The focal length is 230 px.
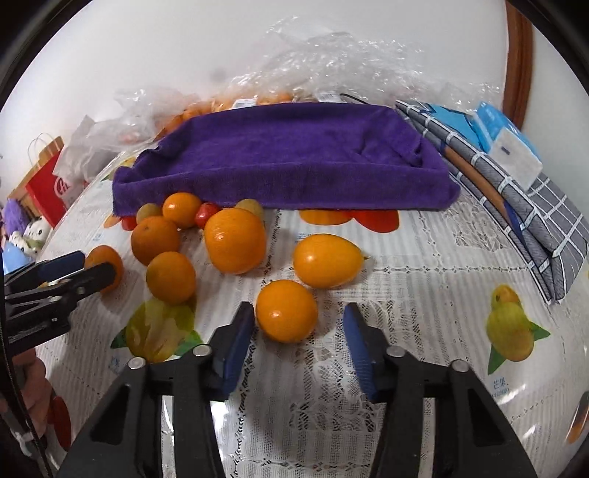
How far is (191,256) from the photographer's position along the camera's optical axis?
0.162m

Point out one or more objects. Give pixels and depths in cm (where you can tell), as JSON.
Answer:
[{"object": "yellow-orange oval fruit", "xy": [328, 260], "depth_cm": 12.3}, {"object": "folded checked cloth", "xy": [522, 195]}, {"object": "blue tissue pack", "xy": [504, 140]}, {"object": "small orange", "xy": [286, 311], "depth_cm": 10.3}, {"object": "purple towel-covered tray", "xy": [295, 158]}]

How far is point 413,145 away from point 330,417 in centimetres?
24.7

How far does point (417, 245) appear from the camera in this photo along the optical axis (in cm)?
15.5

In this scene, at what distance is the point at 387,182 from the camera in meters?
0.163

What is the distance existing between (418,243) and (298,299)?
0.356ft

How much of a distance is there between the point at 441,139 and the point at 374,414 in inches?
11.03

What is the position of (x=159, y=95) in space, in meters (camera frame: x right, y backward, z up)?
(-0.255, -0.282, 0.285)

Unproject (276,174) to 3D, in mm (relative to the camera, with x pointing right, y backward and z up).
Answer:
(-17, -166, 58)

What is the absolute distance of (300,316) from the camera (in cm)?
10.3

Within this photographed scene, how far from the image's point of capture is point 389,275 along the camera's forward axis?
0.463 ft

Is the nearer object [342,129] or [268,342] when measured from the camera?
[268,342]

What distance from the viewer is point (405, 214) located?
0.579 feet

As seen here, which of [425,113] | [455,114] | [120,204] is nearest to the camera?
[120,204]

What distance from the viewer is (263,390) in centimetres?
9.8

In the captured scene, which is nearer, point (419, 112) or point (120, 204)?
point (120, 204)

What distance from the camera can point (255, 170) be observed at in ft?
0.543

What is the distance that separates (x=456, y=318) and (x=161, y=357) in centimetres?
18.5
